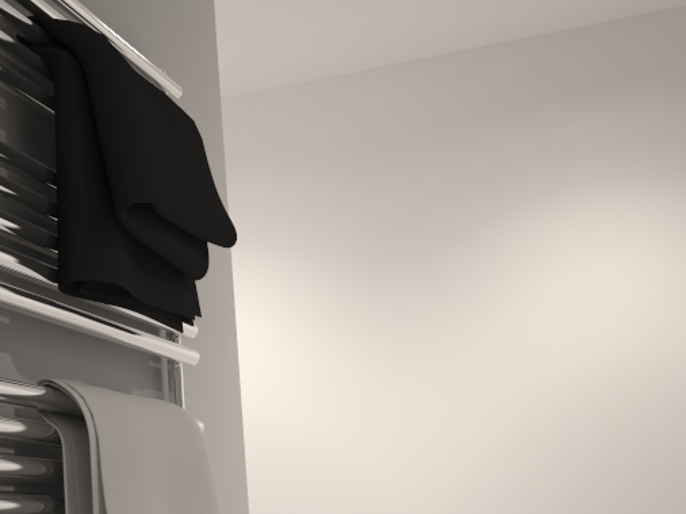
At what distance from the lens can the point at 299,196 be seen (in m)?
3.23

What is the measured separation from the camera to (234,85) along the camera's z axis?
10.8 ft

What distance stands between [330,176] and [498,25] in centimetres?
59

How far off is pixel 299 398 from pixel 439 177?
2.23ft

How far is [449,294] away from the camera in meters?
3.05

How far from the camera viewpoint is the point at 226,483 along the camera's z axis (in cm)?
166

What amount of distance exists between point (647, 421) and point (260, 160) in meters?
1.23

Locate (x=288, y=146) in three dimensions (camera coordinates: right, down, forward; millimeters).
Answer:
(-148, -301, 3268)

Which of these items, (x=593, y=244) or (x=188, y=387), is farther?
(x=593, y=244)

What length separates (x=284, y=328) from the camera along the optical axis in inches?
124

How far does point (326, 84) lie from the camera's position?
3277 millimetres

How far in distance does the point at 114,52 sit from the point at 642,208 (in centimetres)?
198

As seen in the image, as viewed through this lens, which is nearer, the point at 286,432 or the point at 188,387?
the point at 188,387

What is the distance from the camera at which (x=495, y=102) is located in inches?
123

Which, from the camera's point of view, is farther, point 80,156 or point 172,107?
point 172,107

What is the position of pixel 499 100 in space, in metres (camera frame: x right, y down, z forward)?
(0.41, -0.41, 3.13)

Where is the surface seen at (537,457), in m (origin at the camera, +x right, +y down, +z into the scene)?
(0.47, 0.49, 2.90)

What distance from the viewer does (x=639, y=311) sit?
2.91 metres

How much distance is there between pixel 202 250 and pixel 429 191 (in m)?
1.78

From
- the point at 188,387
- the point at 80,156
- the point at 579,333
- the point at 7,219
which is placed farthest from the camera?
the point at 579,333

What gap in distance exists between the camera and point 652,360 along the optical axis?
113 inches

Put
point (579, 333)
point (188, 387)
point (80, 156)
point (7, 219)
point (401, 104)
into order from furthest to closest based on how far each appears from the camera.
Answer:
point (401, 104)
point (579, 333)
point (188, 387)
point (80, 156)
point (7, 219)

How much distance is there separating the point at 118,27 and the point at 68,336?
1.50 ft
